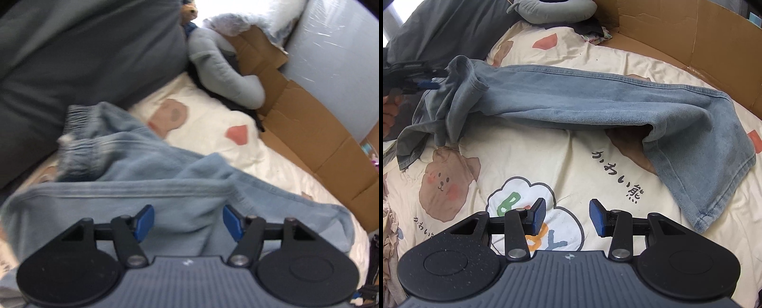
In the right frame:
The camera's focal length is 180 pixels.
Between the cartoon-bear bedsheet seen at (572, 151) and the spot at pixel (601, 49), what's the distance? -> approx 12.9 in
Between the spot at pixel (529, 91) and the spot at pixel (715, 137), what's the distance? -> approx 14.7 in
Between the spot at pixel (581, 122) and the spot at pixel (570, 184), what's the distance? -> approx 3.6 in
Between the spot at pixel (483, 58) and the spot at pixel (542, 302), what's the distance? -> approx 28.0 in
